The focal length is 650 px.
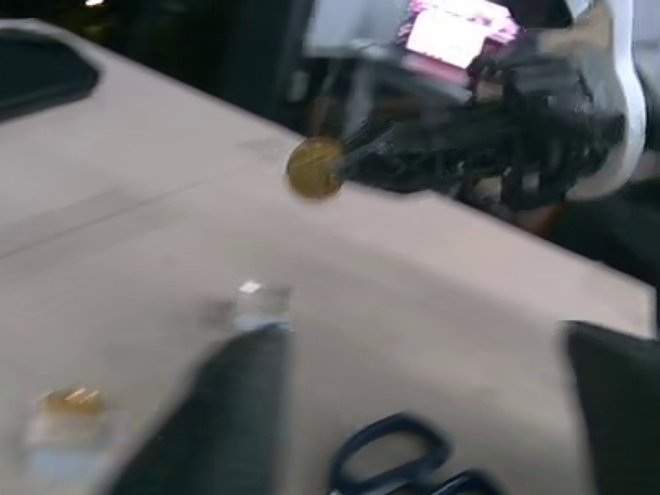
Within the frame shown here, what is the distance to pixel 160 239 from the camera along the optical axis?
1.445 ft

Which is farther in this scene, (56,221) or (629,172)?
(56,221)

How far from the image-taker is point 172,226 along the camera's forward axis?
0.46 metres

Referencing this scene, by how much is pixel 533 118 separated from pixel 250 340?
20.9 cm

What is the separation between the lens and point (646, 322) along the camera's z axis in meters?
0.55

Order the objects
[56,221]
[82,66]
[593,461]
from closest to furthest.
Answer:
[593,461] < [56,221] < [82,66]

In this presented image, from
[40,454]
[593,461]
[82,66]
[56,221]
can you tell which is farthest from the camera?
[82,66]

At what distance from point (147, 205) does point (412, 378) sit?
0.23m

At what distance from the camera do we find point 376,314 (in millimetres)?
427

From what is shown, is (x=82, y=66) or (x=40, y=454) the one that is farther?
(x=82, y=66)

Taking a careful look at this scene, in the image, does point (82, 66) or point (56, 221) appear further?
point (82, 66)

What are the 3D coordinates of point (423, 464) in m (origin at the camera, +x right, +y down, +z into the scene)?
(0.045, 0.104, 0.301)

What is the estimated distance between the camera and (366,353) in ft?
1.25

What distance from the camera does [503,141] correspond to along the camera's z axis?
27.1 centimetres

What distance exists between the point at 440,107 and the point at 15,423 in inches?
8.65

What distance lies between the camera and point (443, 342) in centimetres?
41.7

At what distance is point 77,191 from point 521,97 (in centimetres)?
32.7

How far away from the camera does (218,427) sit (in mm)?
72

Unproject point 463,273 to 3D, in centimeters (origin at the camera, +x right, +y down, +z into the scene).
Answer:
(11.0, 2.2, 52.8)

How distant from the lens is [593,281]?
60.4 cm

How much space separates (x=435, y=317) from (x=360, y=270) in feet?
0.23

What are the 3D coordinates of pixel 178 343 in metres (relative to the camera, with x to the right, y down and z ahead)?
(-0.079, 0.051, 0.343)

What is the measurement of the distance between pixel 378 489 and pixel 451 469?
50mm
